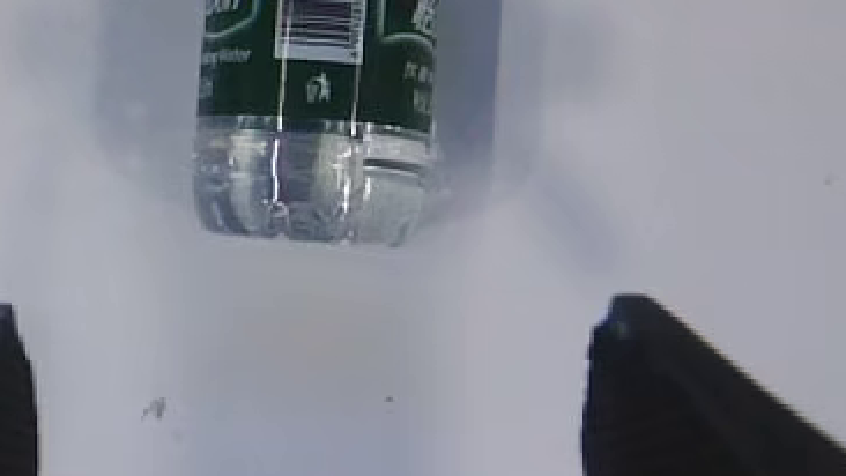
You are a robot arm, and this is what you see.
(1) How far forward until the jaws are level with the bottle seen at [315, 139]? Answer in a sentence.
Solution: Looking down the gripper's axis, the fingertips are behind the bottle seen at [315, 139] by 0.137 m.
